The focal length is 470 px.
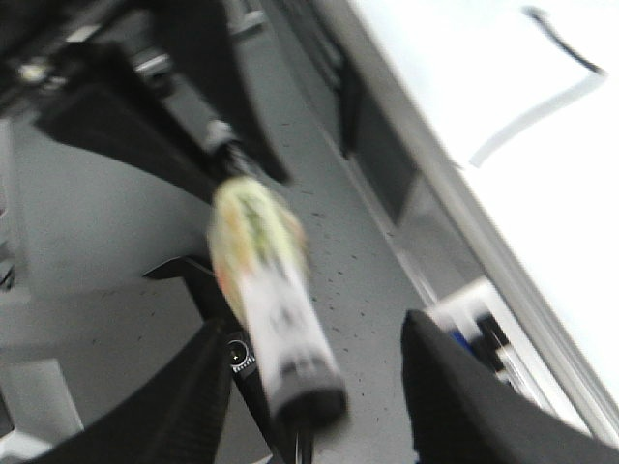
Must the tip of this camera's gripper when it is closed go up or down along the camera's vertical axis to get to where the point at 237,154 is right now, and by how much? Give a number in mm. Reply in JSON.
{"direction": "up", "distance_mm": 54}

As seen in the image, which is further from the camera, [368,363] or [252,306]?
[368,363]

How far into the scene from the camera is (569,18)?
0.22m

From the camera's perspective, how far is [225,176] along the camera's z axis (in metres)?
0.15

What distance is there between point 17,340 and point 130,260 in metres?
0.68

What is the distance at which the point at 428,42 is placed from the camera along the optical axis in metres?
0.27

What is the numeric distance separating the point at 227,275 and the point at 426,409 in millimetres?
54

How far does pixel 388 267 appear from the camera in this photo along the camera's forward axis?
110.8 cm

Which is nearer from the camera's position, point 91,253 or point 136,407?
point 136,407

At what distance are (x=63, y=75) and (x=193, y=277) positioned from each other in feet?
3.03

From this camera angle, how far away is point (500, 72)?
247mm

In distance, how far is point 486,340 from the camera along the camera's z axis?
0.40 meters

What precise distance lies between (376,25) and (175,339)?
25.12 inches

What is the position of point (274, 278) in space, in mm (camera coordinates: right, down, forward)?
(-9, 12, 104)

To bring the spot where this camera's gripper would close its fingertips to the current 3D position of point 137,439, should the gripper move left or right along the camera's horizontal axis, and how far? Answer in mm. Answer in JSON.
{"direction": "left", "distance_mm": 25}

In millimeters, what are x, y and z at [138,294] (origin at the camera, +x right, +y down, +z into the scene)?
(-288, 119, 783)

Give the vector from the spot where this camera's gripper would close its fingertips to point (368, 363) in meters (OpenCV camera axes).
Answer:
(0.120, 0.283, 0.935)

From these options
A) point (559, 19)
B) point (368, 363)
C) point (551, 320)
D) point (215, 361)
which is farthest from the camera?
point (368, 363)

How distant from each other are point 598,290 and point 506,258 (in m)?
0.05

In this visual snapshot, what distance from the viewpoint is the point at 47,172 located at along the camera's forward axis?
129.5cm

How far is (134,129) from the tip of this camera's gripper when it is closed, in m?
0.08

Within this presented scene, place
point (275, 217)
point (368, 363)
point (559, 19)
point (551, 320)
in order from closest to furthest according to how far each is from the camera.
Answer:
point (275, 217)
point (559, 19)
point (551, 320)
point (368, 363)

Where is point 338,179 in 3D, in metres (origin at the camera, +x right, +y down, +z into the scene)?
(0.061, -0.107, 1.182)

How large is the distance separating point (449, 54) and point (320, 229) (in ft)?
2.94

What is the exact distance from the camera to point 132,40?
14.8 centimetres

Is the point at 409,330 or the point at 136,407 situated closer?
the point at 136,407

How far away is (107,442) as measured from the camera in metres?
0.07
